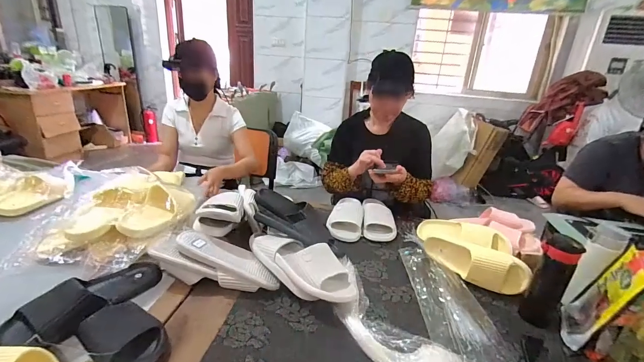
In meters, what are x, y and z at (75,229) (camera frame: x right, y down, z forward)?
(-0.592, 0.117, 0.752)

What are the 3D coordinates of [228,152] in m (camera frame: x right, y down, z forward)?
(-0.462, -0.143, 1.545)

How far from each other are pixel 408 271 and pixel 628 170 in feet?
3.27

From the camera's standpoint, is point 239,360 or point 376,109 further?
point 376,109

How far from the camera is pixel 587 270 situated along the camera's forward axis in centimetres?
74.6

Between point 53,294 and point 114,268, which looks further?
point 114,268

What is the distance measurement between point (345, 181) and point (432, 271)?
48.9 cm

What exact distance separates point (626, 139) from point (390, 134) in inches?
33.19

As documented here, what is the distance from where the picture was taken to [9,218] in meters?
0.94

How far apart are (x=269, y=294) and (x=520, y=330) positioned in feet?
1.90

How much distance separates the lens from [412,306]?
0.74 metres

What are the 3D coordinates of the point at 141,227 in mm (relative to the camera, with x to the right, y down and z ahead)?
(-443, 114, 767)

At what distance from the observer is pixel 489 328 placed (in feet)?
2.24

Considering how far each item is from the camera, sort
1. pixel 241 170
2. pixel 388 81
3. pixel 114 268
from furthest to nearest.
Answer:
pixel 241 170 > pixel 388 81 > pixel 114 268

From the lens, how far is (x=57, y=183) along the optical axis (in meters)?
1.06

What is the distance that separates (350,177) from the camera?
120.1 cm

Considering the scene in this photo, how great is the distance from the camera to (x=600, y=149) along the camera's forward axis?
1.20 meters

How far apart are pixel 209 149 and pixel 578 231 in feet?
4.81

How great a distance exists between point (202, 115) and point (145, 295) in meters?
0.97

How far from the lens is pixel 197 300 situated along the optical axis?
700 mm

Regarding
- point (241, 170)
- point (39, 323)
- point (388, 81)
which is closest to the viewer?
point (39, 323)

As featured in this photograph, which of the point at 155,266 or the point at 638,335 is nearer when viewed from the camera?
the point at 638,335

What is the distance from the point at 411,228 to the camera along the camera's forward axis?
1059 mm
